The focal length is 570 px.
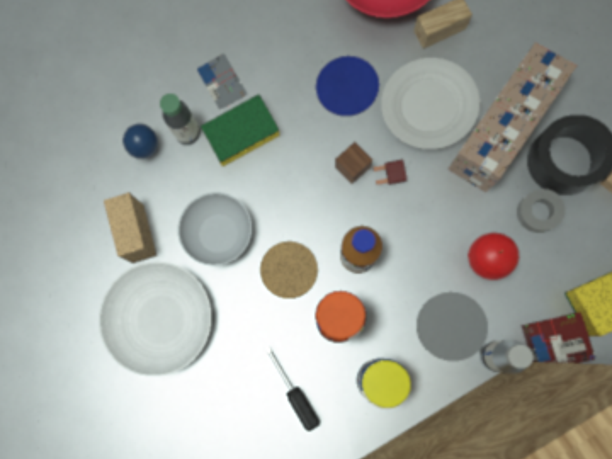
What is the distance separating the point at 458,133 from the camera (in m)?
0.93

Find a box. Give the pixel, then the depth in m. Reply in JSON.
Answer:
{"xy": [130, 228], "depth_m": 0.852}

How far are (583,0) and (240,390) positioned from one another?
81.9cm

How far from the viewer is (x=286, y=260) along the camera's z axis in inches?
35.65

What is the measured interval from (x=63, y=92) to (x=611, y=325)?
0.93 meters

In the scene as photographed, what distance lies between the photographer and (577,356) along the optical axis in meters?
0.84

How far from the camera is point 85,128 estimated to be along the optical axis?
0.97 m

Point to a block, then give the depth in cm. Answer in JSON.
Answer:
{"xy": [352, 162], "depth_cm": 89.9}

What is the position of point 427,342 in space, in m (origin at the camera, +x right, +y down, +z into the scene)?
(0.181, 0.171, 0.873)

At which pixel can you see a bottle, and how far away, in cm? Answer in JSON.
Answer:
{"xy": [505, 356], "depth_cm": 77.2}

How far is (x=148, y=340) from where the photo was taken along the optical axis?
883mm

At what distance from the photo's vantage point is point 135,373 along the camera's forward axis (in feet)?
2.75

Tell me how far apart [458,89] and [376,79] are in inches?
5.04

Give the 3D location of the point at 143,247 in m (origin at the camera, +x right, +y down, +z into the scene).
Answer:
(-0.244, 0.027, 0.845)

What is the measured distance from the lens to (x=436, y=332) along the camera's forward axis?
34.48 inches

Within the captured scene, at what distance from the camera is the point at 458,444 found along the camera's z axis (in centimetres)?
62.4
